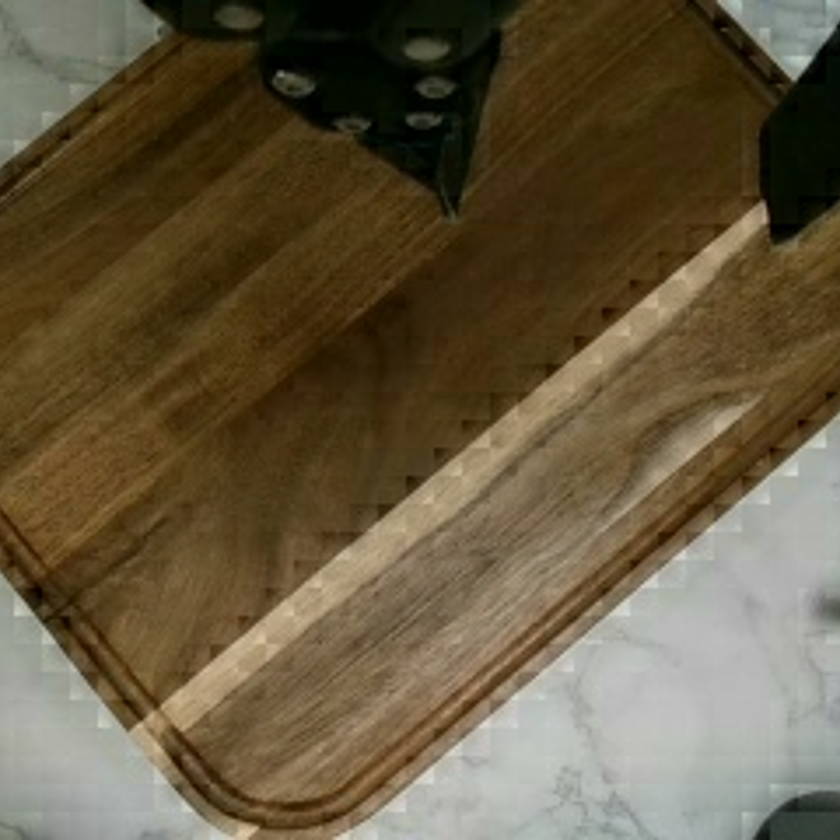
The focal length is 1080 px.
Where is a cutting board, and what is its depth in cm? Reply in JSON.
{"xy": [323, 432], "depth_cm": 45.7}
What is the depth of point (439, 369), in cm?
46.0
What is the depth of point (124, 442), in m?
0.46
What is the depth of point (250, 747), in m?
0.44
